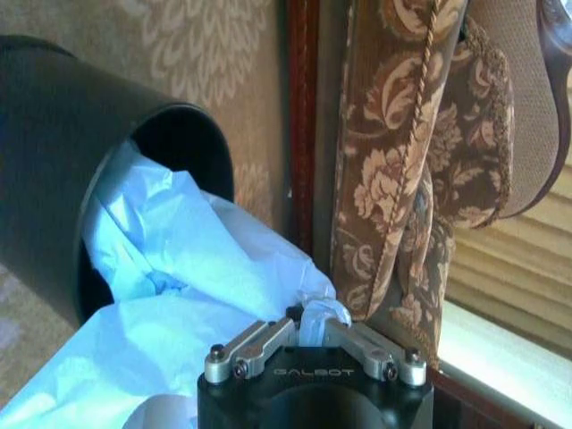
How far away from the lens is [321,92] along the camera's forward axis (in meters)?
0.79

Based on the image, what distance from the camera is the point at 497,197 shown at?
1364 mm

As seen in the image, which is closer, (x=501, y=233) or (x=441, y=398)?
(x=441, y=398)

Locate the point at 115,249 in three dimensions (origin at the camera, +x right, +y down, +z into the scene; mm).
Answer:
(-143, 19, 237)

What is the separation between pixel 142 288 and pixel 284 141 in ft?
2.78

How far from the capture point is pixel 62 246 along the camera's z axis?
23.1 centimetres

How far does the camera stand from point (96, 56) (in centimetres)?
44.0

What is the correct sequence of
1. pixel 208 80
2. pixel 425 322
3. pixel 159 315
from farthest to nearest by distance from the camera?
pixel 425 322
pixel 208 80
pixel 159 315

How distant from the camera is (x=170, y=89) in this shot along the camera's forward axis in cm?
57.3

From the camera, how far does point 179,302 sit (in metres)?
0.20

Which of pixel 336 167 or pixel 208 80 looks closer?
pixel 208 80

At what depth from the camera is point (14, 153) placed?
26.9cm

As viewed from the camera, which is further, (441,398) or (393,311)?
(393,311)

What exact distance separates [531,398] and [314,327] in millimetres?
2669

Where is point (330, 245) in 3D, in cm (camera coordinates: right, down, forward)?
(14.2, 7.0, 103.4)

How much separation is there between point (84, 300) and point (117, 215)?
0.06 meters

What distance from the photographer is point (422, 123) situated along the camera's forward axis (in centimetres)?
67.1

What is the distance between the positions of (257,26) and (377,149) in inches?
15.27

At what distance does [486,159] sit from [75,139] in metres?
1.48

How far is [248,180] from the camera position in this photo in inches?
35.28

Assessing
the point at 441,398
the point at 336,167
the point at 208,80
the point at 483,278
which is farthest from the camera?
the point at 483,278

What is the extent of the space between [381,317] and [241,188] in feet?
2.38

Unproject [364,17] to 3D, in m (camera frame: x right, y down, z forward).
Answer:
(0.148, -0.303, 0.580)
